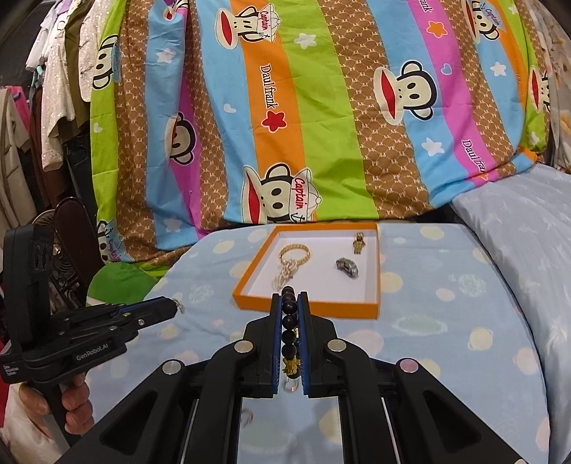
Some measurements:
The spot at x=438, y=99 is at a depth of forty-eight centimetres.
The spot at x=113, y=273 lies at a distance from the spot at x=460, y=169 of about one hundred centimetres.
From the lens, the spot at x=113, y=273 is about fifty-four centimetres away.
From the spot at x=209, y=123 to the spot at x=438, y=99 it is seventy centimetres.
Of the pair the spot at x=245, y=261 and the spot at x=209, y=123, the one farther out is the spot at x=209, y=123.
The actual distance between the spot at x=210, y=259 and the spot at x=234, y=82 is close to fifty-two centimetres.
